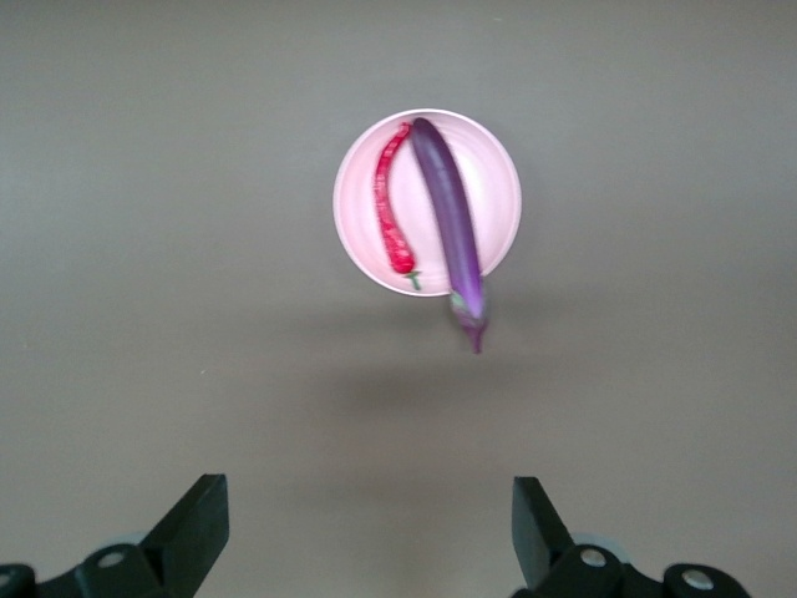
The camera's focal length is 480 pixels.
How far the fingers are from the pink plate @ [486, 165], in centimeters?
I'd put it at 42.4 cm.
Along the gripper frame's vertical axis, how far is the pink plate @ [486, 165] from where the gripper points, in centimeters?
In the tool frame, the vertical correction needed to align with the pink plate @ [486, 165] is 18.0 cm up.
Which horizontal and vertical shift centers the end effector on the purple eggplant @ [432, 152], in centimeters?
Roughly 4.0 cm to the right and 18.6 cm up.
